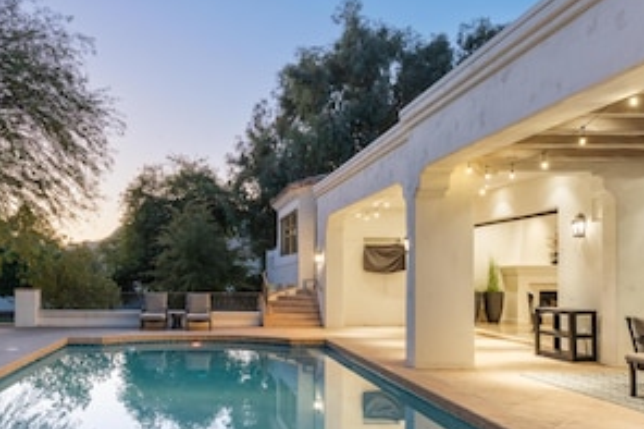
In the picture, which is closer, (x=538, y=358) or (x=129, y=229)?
(x=538, y=358)

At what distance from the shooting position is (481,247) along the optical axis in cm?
1807

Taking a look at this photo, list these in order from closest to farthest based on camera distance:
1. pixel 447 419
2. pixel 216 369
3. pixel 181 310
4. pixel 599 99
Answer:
pixel 599 99 → pixel 447 419 → pixel 216 369 → pixel 181 310

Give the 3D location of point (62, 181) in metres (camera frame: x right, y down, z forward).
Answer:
(-5.36, -0.68, 12.31)

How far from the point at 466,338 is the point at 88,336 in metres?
8.13

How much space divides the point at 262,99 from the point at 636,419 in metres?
24.6

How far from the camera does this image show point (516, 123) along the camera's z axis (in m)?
6.68

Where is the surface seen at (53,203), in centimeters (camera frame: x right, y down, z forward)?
(-550, -24, 1218)

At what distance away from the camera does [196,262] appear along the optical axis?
1967 cm

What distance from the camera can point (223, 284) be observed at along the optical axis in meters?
20.1

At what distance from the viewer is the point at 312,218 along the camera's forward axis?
1789cm

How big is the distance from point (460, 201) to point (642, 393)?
3304 mm

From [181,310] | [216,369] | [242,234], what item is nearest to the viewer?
[216,369]

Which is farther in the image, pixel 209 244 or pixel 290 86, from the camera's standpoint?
pixel 290 86

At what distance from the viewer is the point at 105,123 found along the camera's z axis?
13.0 meters

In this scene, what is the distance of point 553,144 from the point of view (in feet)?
28.1

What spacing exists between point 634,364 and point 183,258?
14302 mm

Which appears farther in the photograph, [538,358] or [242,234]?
[242,234]

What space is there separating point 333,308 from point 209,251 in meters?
5.55

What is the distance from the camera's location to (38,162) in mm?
11911

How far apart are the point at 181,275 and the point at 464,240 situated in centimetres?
1202

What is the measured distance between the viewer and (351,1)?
2856 centimetres

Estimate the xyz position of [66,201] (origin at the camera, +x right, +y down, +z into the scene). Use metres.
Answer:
(-5.34, -0.28, 12.45)
